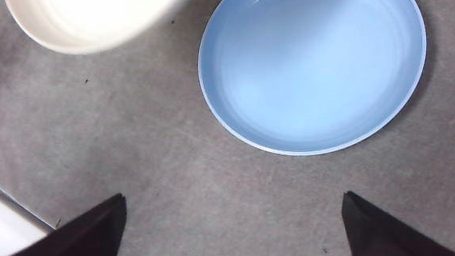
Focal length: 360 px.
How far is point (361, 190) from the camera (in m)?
0.296
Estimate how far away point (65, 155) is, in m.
0.394
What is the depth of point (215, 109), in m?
0.336
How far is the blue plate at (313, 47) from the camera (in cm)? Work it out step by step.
True span ≈ 20.0 cm
Edges: (199, 54), (425, 54)
Span in pixels = 425 - 199 = 226 px
Distance = focal length · true span / span in pixels = 360 · 20.0 / 226 = 31.9 cm
